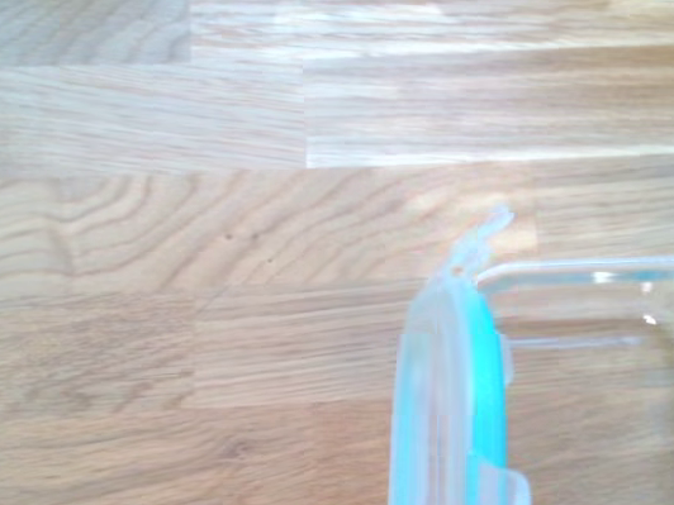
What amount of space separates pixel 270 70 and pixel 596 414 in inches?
8.09

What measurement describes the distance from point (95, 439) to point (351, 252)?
13.2 centimetres

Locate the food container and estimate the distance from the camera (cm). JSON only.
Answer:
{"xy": [620, 371], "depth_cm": 32.8}

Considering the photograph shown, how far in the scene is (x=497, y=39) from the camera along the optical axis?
347 mm

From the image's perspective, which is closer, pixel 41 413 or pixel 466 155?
pixel 41 413

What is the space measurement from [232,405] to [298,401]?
2.8 centimetres

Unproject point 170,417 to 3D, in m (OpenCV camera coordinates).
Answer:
(-0.070, 0.069, 0.318)

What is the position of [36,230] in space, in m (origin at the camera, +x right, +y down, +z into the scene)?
(-0.130, -0.009, 0.327)

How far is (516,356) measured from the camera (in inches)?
12.87

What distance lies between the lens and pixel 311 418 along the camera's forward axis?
320 mm

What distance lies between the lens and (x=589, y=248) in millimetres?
335

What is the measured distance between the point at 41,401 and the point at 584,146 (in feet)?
0.849

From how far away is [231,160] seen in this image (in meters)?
0.335

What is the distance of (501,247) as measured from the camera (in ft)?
1.095

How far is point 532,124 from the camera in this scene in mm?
342

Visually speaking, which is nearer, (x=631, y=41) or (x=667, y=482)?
(x=667, y=482)

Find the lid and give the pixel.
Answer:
(449, 417)

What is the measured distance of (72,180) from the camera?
1.086 ft

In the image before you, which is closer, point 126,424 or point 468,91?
point 126,424
